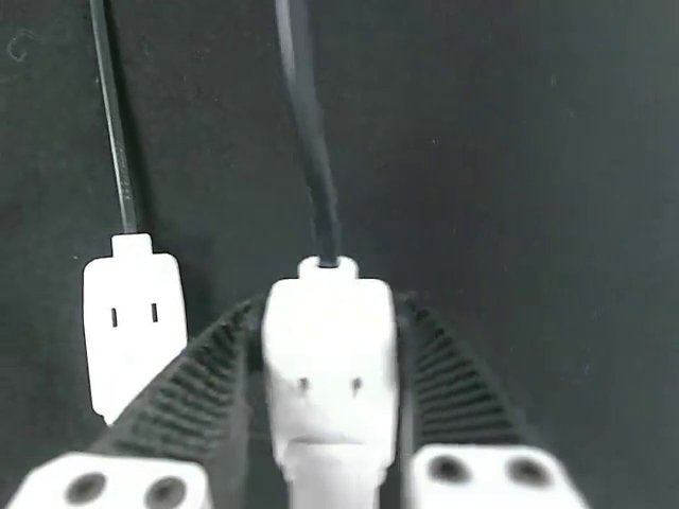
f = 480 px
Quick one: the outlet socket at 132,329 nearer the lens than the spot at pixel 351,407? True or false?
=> false
